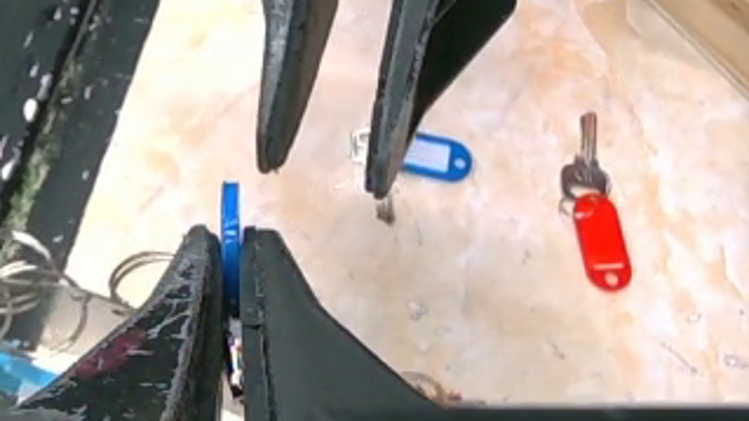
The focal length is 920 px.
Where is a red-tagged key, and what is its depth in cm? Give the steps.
Pixel: (602, 241)
Opposite edges: (589, 194), (613, 290)
Span in pixels = √((613 - 589)² + (290 - 194)²) = 99 px
True span ≈ 4.7 cm
Distance = focal length · true span / span in pixels = 920 · 4.7 / 99 = 43.7 cm
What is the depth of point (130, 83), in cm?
48.9
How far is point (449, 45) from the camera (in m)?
0.220
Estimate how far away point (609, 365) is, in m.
0.415
